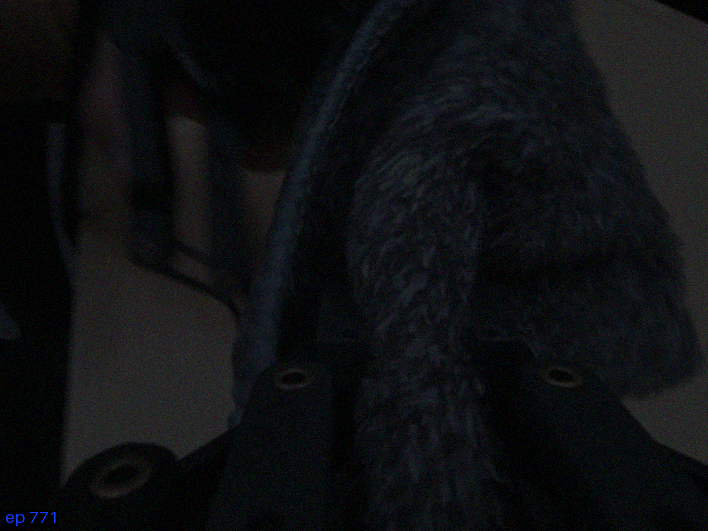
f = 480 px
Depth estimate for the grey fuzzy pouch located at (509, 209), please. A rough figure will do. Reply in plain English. The grey fuzzy pouch located at (509, 209) sits 9 cm from the camera.
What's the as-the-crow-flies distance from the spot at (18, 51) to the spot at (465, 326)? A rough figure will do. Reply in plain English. As the crow flies, the spot at (18, 51) to the spot at (465, 326) is 26 cm.
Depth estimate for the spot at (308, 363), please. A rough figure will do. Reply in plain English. In camera coordinates, the spot at (308, 363) has a depth of 7 cm.
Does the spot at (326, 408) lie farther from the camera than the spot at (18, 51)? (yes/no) no
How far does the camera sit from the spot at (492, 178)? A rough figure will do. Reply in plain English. The camera sees the spot at (492, 178) at a depth of 9 cm.
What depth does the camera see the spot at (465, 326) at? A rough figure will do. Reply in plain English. The spot at (465, 326) appears at a camera distance of 8 cm.
